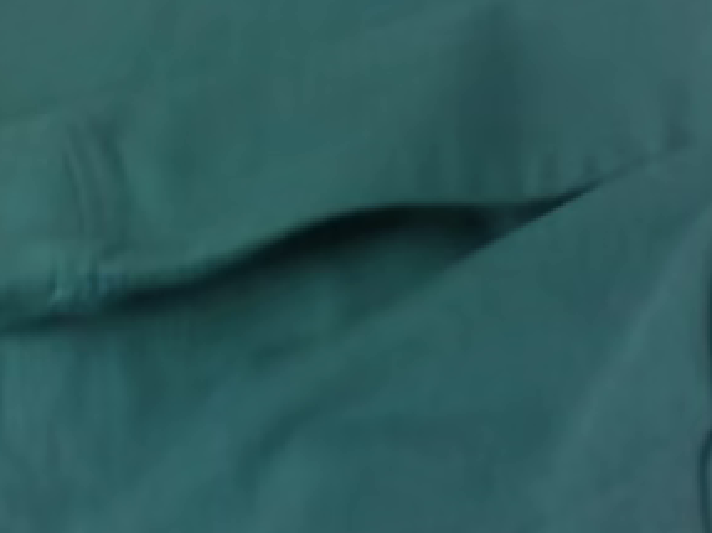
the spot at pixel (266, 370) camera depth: 27.3 centimeters
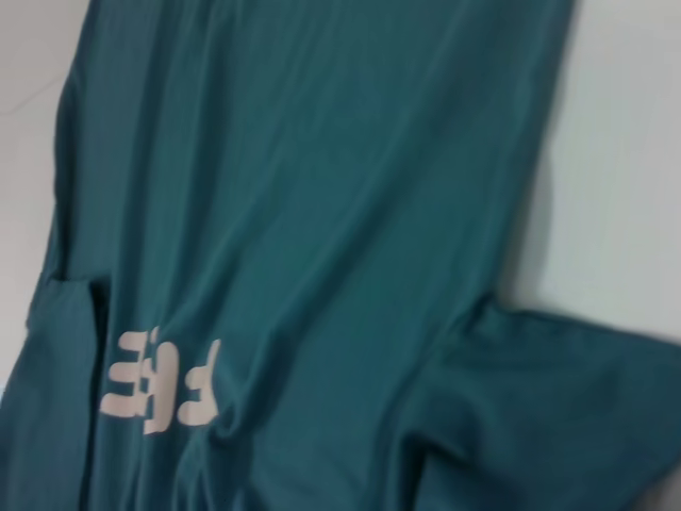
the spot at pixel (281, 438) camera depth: 30.1 centimeters
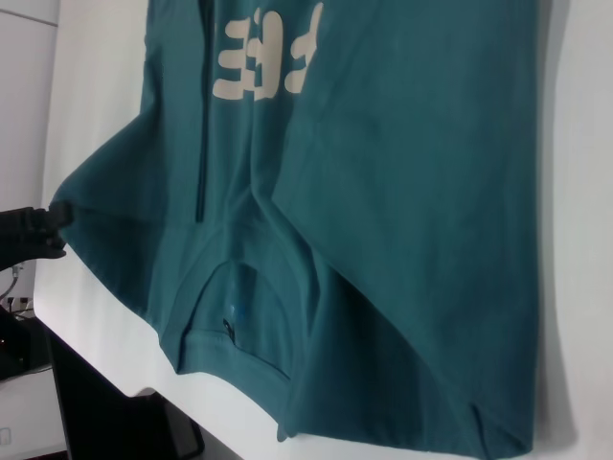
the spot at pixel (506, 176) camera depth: 22.9 centimeters
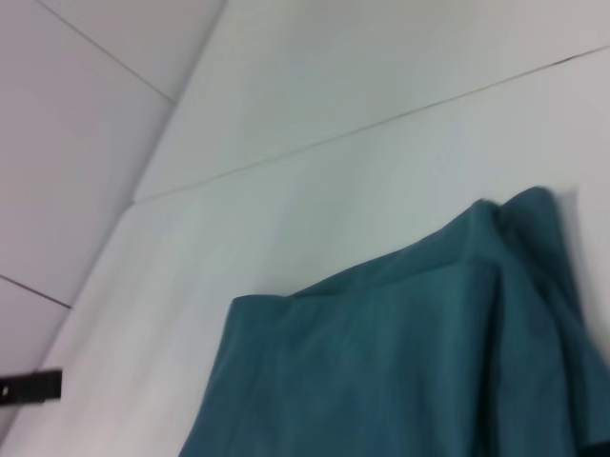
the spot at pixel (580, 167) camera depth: 33.9 centimeters
